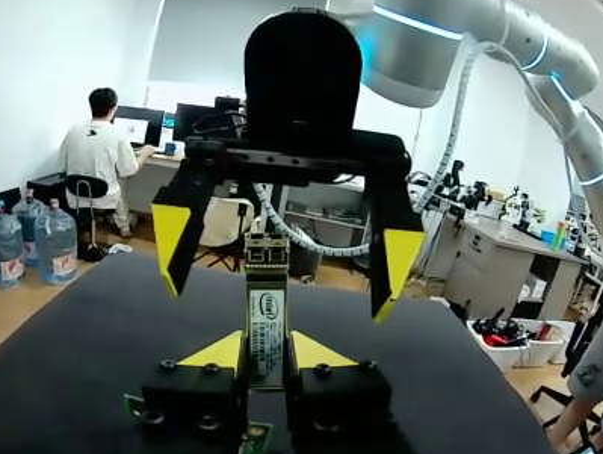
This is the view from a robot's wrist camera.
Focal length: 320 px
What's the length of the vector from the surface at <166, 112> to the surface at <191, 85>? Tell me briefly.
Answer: Roughly 1.2 feet.
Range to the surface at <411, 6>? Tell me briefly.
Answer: Roughly 0.8 feet from the viewpoint.
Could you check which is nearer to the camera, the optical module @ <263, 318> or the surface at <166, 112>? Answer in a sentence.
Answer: It's the optical module @ <263, 318>.
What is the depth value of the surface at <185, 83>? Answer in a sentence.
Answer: That's 8.8 feet.
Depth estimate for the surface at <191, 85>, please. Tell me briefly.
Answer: About 8.8 feet.
